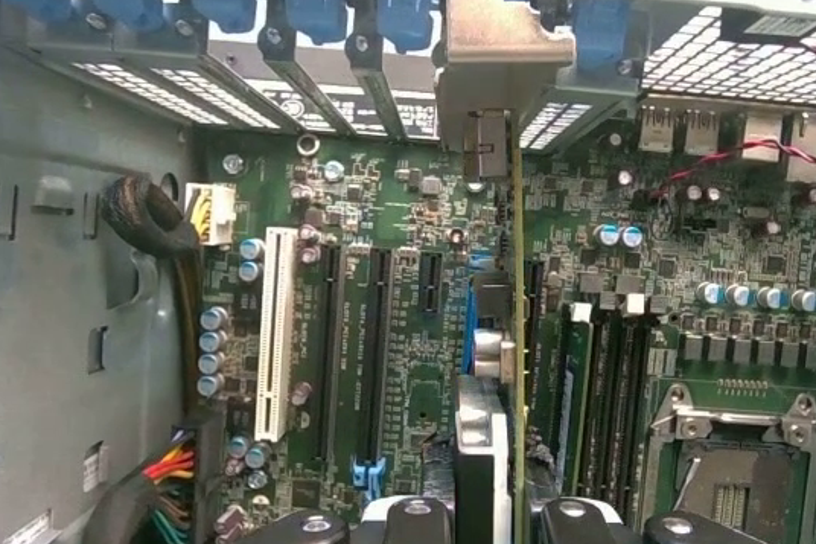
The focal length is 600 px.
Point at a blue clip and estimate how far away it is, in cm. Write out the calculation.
Position in the image: (318, 5)
Edge pixels: (286, 8), (344, 8)
Apparent size = 344 − 286 = 58 px
Actual size ≈ 1.2 cm
Distance from the camera = focal length × actual size ÷ apparent size = 600 × 1.2 ÷ 58 = 12.4 cm
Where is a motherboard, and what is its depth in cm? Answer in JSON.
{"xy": [379, 316], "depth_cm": 24.9}
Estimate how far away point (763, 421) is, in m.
0.251
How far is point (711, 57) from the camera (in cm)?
16.9
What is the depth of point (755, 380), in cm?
25.5
